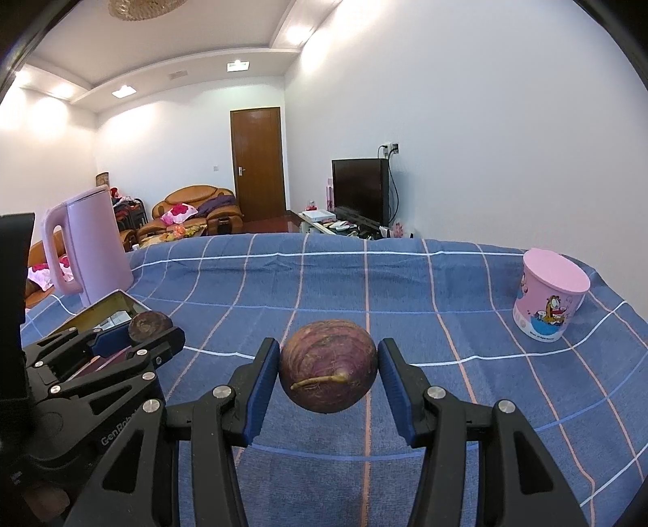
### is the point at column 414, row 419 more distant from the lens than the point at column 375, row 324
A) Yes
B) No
B

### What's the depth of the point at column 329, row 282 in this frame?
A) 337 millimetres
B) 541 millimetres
A

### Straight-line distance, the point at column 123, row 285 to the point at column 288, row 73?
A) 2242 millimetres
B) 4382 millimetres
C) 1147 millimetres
B

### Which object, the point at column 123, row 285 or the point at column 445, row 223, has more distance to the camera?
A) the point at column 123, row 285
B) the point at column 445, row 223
B

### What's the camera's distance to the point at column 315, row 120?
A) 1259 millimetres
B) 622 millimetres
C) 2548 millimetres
C

